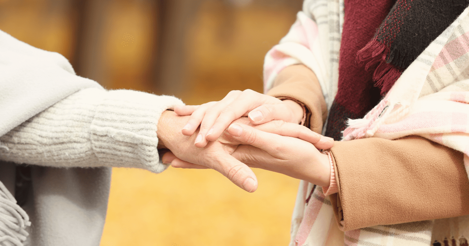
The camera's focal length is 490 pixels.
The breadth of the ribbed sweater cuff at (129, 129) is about 8 cm.
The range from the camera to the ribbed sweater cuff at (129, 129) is 50 cm.
